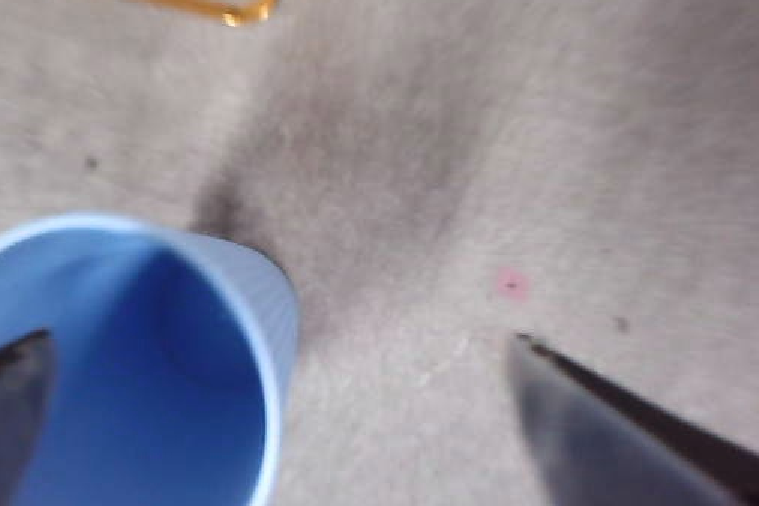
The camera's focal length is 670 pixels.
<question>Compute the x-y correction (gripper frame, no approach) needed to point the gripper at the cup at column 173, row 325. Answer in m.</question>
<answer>0.044 m to the left; 0.053 m down</answer>
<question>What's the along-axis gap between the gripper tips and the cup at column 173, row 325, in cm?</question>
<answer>10.0 cm</answer>
